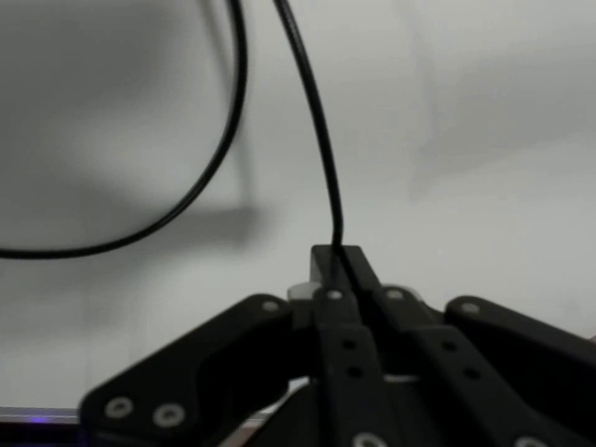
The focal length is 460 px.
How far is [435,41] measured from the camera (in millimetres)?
182

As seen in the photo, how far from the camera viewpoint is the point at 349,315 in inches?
4.64

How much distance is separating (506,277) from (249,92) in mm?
239

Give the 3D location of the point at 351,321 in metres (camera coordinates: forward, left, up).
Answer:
(0.115, -0.013, -0.024)

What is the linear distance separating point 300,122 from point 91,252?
0.119m

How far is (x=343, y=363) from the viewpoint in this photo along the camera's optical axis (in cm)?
9.2

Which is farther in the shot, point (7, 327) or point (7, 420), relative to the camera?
point (7, 420)

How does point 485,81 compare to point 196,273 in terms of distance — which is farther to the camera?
point 196,273

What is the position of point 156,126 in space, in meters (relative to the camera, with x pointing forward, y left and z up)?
(0.178, 0.056, 0.039)

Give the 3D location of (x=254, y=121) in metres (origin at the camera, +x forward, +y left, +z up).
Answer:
(0.187, 0.018, 0.042)

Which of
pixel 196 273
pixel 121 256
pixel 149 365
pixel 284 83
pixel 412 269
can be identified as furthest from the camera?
pixel 412 269

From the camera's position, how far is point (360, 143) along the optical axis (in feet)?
0.686

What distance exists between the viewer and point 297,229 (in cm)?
24.0

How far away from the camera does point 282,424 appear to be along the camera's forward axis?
84 millimetres

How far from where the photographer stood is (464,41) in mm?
185

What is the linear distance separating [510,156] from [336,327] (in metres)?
0.176

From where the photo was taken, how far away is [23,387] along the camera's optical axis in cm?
28.8

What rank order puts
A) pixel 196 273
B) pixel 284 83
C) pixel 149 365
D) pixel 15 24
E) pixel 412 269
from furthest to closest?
pixel 412 269 > pixel 196 273 > pixel 284 83 > pixel 15 24 > pixel 149 365

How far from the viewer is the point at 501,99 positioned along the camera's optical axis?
0.690 feet

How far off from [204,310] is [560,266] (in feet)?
0.811

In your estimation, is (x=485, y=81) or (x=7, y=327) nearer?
(x=485, y=81)

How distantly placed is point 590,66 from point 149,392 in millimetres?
223

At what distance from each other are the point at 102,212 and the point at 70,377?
15.5 cm
